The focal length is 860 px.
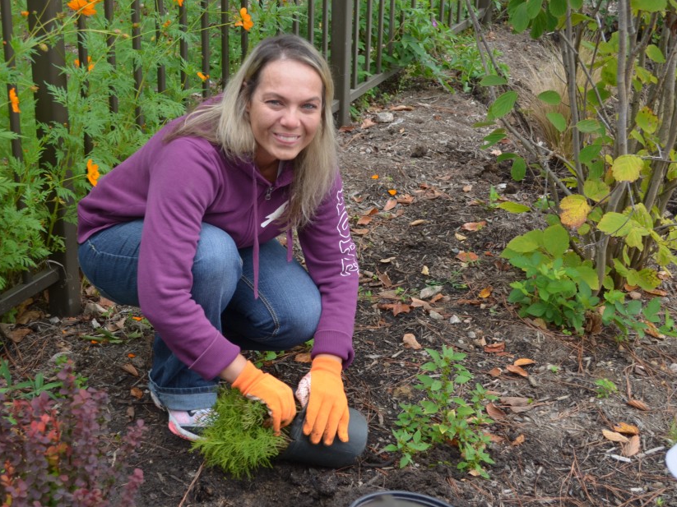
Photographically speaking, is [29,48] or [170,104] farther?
[170,104]

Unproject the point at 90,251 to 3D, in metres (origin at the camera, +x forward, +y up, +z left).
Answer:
(2.63, 0.01, 0.76)

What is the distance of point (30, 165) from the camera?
8.68 ft

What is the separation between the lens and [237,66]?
409 centimetres

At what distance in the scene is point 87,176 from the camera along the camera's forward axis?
8.98 ft

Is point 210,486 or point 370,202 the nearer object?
point 210,486

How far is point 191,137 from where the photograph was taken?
7.84 feet

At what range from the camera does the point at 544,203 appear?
3255 mm

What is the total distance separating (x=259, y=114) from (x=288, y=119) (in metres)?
0.09

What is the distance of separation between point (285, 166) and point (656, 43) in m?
4.95

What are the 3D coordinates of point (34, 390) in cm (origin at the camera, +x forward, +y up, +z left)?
(258, -42, 92)

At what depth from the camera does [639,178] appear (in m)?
3.20

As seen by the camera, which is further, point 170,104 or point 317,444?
point 170,104

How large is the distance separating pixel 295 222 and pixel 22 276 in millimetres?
984

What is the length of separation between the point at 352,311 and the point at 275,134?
622mm

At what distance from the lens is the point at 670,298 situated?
3396 mm

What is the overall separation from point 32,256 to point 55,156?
1.12ft

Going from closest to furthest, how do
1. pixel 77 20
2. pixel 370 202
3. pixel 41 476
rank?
pixel 41 476 < pixel 77 20 < pixel 370 202

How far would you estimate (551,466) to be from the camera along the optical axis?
8.15 ft

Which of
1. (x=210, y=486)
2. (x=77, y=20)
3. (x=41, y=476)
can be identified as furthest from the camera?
(x=77, y=20)

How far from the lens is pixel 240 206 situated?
254 cm

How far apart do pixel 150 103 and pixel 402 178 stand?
1665 mm

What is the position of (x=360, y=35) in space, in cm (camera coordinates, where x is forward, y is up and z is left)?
(548, 140, -14)
